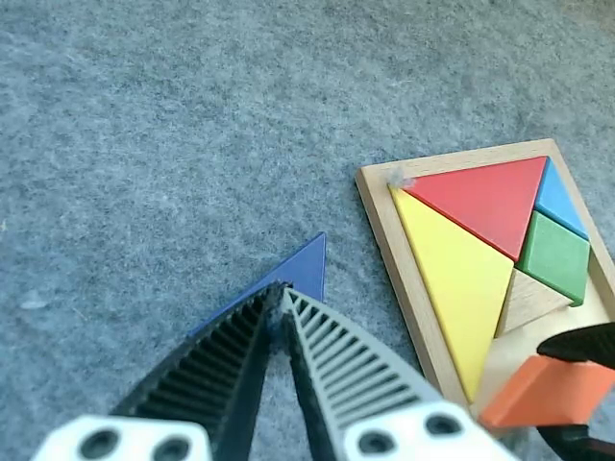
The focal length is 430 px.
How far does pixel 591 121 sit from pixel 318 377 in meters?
0.254

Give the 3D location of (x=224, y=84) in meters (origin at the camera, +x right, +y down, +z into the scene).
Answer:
(-0.036, -0.064, 0.191)

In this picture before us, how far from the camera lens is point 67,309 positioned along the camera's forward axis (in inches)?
5.61

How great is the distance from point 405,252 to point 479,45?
148 mm

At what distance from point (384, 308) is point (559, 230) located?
9.4cm

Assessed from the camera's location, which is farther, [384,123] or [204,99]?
[384,123]

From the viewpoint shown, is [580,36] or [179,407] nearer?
[179,407]

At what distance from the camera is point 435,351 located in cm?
16.9

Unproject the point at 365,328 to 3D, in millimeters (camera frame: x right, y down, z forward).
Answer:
(23, 39, 171)

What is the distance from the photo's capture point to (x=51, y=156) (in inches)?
6.21

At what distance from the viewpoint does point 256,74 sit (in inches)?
7.79

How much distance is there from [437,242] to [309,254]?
56 mm

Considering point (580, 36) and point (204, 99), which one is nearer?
point (204, 99)

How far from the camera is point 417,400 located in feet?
0.269

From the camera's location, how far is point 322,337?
106 millimetres

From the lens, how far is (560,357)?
16.0 centimetres

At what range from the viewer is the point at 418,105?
221mm

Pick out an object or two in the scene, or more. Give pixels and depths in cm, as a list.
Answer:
- yellow triangle [461, 279]: 18.0 cm
- square wooden tray [380, 226]: 18.2 cm
- dark blue triangle [306, 270]: 16.6 cm
- grey carpet [145, 144]: 17.0 cm
